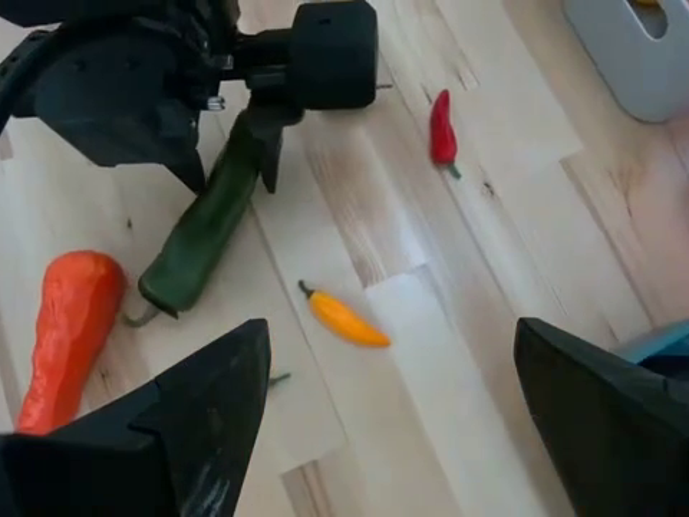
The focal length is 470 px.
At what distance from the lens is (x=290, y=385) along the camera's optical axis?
27.6cm

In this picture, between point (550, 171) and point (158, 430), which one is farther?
point (550, 171)

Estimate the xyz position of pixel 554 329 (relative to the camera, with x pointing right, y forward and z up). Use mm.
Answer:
(44, 98, -15)

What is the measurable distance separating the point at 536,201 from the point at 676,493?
0.26 m

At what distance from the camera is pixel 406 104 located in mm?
317

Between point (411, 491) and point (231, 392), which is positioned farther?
point (411, 491)

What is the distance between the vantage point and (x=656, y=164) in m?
0.31

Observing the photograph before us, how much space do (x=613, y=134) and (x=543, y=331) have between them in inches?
10.80

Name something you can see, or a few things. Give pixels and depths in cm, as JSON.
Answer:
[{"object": "red chili", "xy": [442, 129], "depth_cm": 30.4}, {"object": "dark green long vegetable", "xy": [203, 229], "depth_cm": 26.5}, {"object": "small orange chili", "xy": [348, 318], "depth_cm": 27.4}]

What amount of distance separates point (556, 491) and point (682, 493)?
236 mm

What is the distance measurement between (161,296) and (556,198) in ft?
0.82

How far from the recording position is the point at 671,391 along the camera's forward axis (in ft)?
0.23

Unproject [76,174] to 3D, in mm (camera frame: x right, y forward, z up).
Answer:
(-175, 306, 55)

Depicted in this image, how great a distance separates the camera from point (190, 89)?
0.580ft

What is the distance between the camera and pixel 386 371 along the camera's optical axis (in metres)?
0.28

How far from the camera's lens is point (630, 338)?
0.921 ft

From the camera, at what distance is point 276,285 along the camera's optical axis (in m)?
0.29

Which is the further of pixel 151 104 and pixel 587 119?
pixel 587 119
